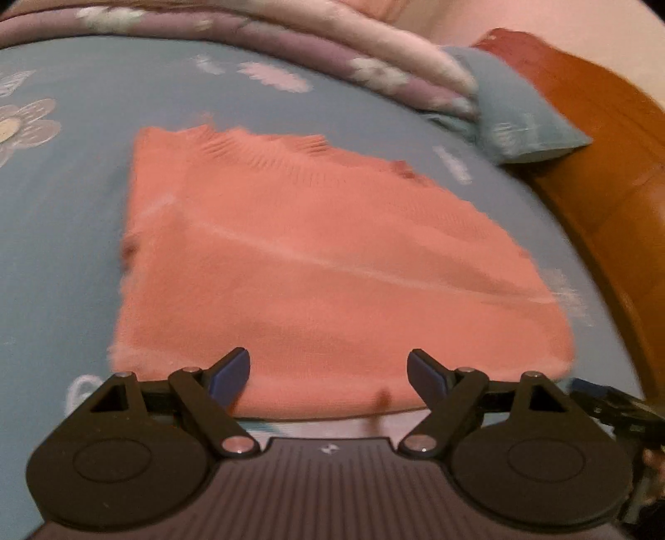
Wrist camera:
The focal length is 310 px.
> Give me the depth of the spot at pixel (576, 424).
Roughly 5.2 cm
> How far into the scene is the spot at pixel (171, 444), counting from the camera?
Roughly 5.3 cm
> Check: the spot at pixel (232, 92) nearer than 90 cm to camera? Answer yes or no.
Yes
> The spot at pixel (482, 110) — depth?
Roughly 78.5 cm
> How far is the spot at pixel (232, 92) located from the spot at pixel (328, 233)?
Roughly 30.5 cm
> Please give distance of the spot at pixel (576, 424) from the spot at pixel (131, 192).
Roughly 26.3 cm
